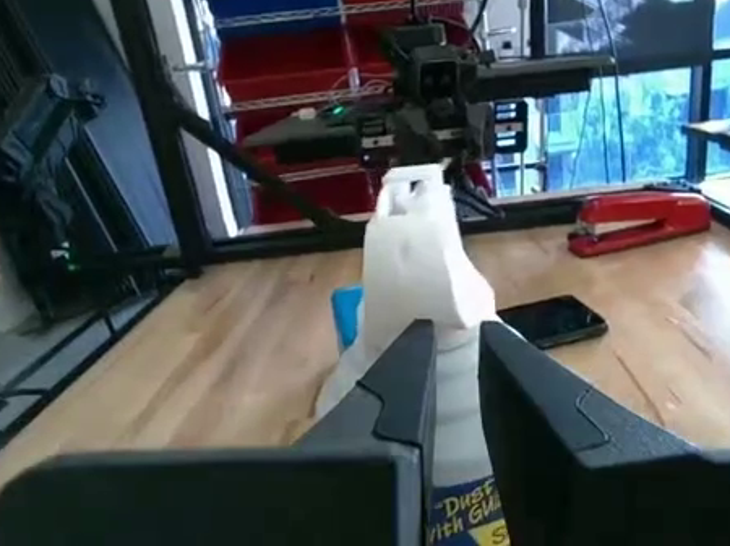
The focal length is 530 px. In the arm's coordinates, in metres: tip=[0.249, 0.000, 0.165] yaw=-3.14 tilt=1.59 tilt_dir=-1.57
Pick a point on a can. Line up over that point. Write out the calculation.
Can: pixel (417, 263)
Where the gripper would land: (480, 454)
Offset right in the picture ≈ -0.010 m
Offset up in the picture ≈ 0.013 m
Picture right, in the arm's axes = (cos(yaw), sin(yaw)) = (cos(-3.14), sin(-3.14)) = (-1.000, -0.002)
Picture up, in the arm's axes = (-sin(yaw), cos(yaw)) = (0.002, -1.000)
Move = offset right · picture right + offset up · picture up = -0.010 · (-1.000, -0.002) + 0.013 · (0.002, -1.000) = (0.010, -0.013) m
Target = tip + move = (0.249, 0.000) + (0.010, -0.013) = (0.259, -0.013) m
Distance to move = √(0.010² + (-0.013)²) = 0.016 m
Lined up before moving (within 0.02 m)? 0.016 < 0.02, so yes
